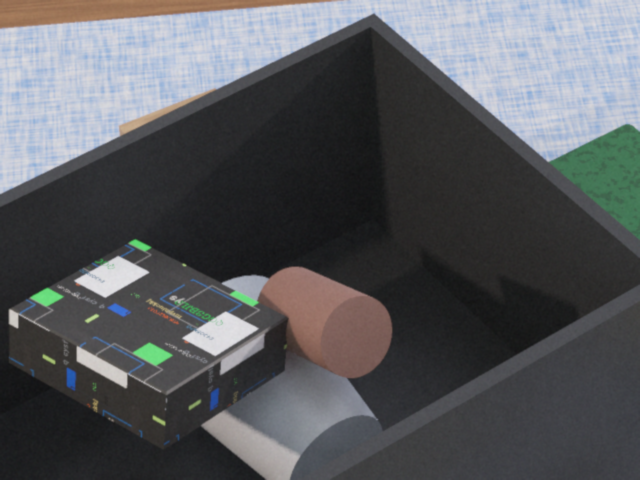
Measured from the camera, the cylinder seen at (329,321) is 0.928 metres away.
Taking depth into account, the box seen at (148,342) and the cylinder seen at (329,321) are 0.070 metres apart.
Measured point to point, pixel (573,451) and pixel (489,96) are 0.276 metres apart.
Measured from the camera, pixel (489,96) sits behind pixel (42,477) by 0.169 metres.
